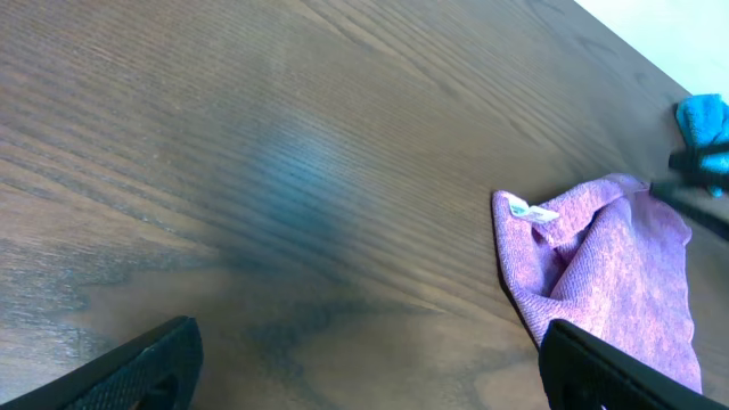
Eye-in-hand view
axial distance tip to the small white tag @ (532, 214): 0.174 meters
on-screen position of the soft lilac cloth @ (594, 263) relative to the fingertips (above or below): Above
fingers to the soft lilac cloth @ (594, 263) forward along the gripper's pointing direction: 0.148 meters
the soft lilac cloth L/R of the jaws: Right
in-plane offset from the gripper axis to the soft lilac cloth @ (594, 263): 0.163 meters right; 0.081 meters down
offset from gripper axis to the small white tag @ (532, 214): 0.124 meters right; 0.055 meters down
